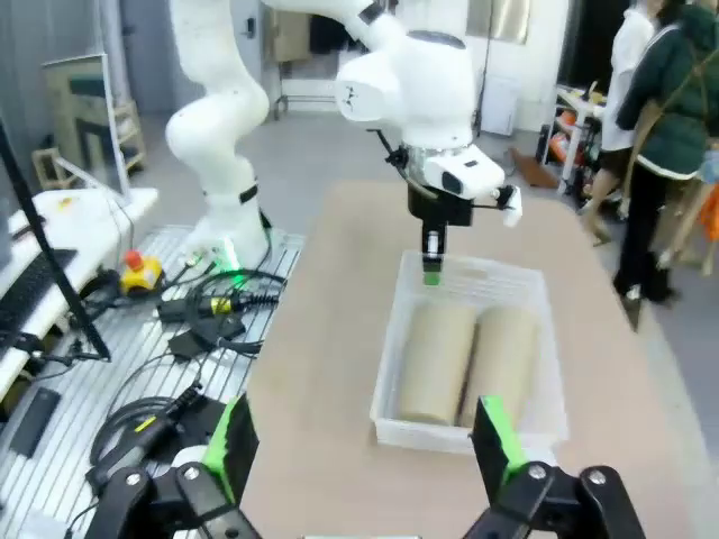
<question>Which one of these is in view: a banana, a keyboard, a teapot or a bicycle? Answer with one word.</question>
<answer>Keyboard</answer>
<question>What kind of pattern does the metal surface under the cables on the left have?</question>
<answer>Parallel lines or grooves</answer>
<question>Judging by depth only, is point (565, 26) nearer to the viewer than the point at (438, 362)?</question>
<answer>no</answer>
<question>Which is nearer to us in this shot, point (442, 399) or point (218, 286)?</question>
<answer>That's point (442, 399).</answer>
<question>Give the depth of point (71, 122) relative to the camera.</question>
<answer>Depth: 0.862 m.</answer>
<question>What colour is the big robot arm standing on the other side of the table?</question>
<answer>White with some black parts</answer>
